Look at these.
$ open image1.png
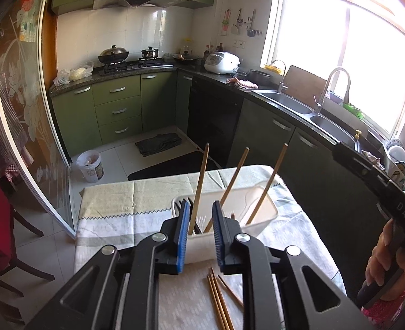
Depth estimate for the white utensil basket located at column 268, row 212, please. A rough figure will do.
Around 224 mm
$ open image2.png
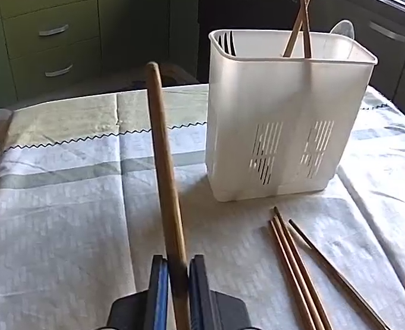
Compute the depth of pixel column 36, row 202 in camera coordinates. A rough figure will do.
Around 346 mm
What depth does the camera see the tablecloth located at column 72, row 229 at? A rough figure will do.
Around 325 mm
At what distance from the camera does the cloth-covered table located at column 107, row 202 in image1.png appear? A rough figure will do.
Around 355 mm
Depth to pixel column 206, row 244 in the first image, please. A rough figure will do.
Around 200 mm
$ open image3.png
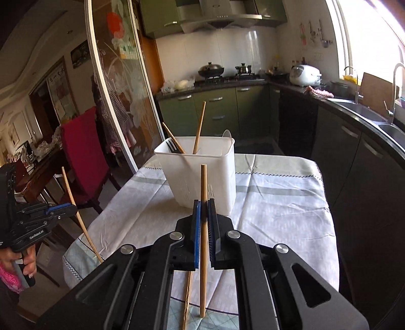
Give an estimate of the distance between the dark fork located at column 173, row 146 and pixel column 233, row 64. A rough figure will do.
Around 2050 mm
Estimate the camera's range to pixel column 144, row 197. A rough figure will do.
Around 403 mm
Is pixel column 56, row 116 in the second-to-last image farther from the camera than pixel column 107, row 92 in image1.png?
No
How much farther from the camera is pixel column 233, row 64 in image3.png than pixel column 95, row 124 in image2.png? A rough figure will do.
1305 mm
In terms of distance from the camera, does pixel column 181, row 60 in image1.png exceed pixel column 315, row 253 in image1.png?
Yes
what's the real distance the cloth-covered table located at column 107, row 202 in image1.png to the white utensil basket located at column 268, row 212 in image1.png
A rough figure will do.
Around 359 mm
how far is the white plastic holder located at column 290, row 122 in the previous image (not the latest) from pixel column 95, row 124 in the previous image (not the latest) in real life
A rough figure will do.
Around 258 mm
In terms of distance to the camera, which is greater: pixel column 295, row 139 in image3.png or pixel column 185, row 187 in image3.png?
Pixel column 295, row 139 in image3.png
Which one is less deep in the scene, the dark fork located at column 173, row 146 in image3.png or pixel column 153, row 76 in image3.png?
The dark fork located at column 173, row 146 in image3.png
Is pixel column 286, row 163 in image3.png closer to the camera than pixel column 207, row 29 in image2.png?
Yes
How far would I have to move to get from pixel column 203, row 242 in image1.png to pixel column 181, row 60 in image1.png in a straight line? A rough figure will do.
Around 1784 mm
